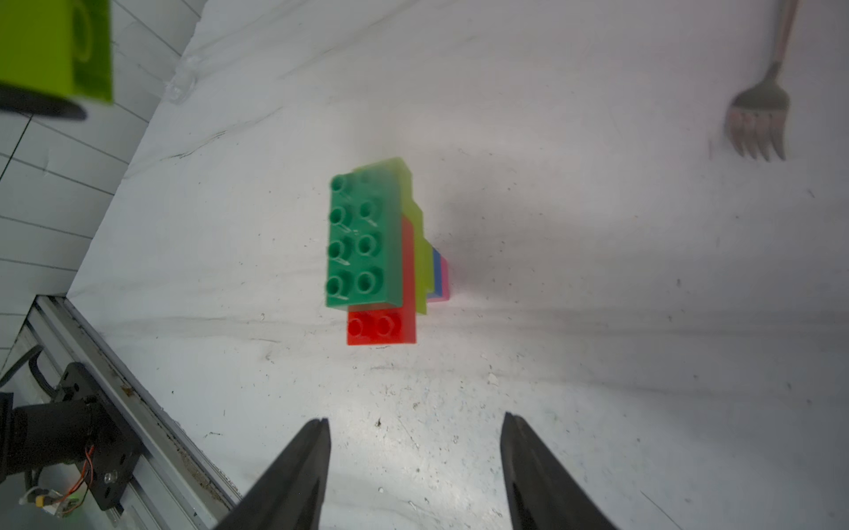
> whats the distance gripper tips -> the fork at x=756, y=118
No need to be exact. Reply in plain English.
Measured at the fingertips, my distance to the fork at x=756, y=118 is 268 mm.
> What forward distance along the gripper's pointing direction separates the fingertips from the dark green lego brick at x=364, y=284? No need to be exact. Reply in plain English.
Measured along the approach axis, the fingertips are short of the dark green lego brick at x=364, y=284 by 55 mm.
> I need to line up with the dark green lego brick at x=364, y=284. How far sideways? No need to be exact. Reply in plain English.
Centering the tool tip on the dark green lego brick at x=364, y=284 calls for a sideways translation of 23 mm to the left.
> wrist camera: gripper needs up or down to point at the dark green lego brick at x=364, y=284? Reply in plain English.
Aiming the end effector at the dark green lego brick at x=364, y=284 requires, in the camera image, a move up.
